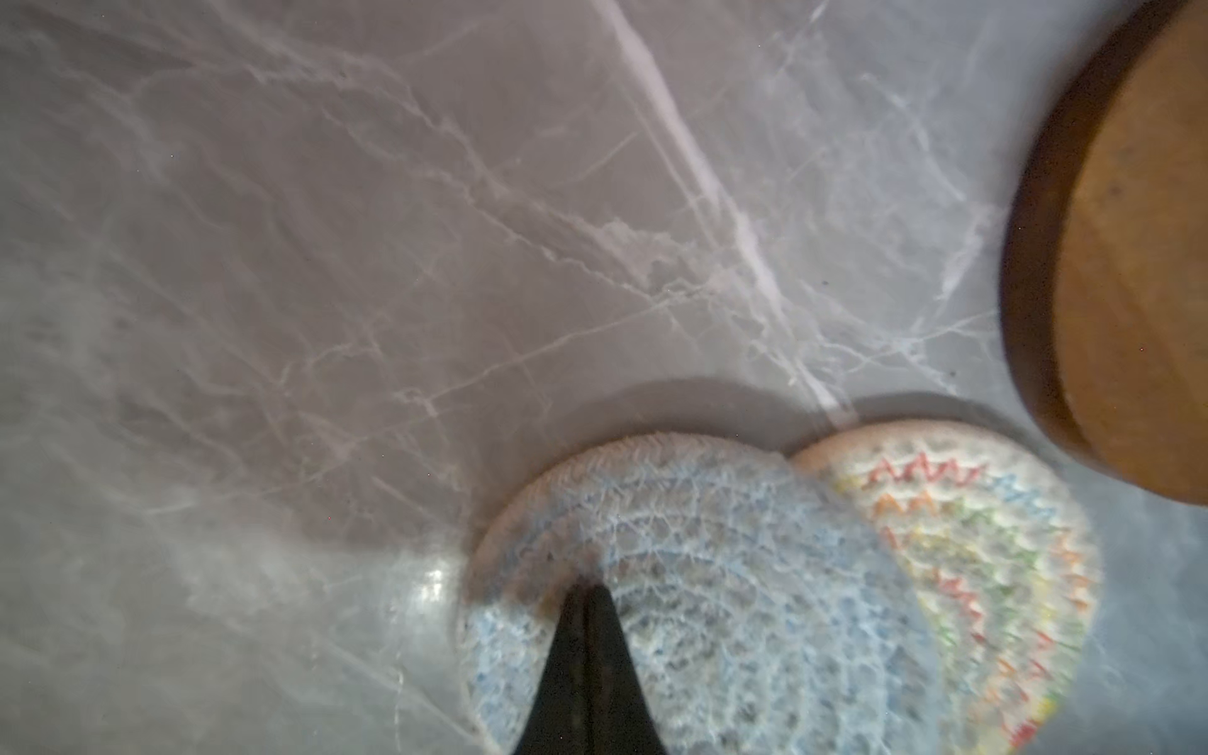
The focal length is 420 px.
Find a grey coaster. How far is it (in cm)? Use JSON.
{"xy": [782, 646], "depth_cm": 9.0}
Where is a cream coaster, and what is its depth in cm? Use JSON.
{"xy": [975, 514], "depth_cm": 9.7}
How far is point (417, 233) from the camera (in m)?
0.083
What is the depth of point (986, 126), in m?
0.087
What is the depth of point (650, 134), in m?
0.083
